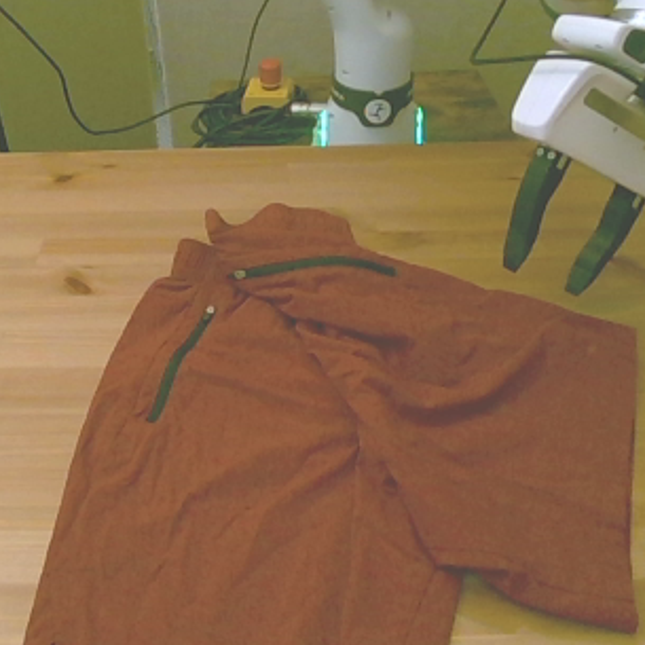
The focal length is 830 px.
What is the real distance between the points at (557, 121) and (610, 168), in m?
0.08
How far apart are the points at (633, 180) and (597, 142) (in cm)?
6.3
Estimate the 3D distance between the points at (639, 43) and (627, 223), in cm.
16.6
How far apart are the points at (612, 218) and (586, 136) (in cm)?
10.2
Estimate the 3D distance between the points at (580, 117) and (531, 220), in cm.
8.8
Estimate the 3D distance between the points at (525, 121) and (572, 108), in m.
0.04
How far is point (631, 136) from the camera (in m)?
0.66
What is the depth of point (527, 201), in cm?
65.8
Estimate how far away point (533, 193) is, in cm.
65.4
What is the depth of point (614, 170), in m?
0.67
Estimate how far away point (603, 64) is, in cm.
61.1
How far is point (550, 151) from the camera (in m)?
0.64
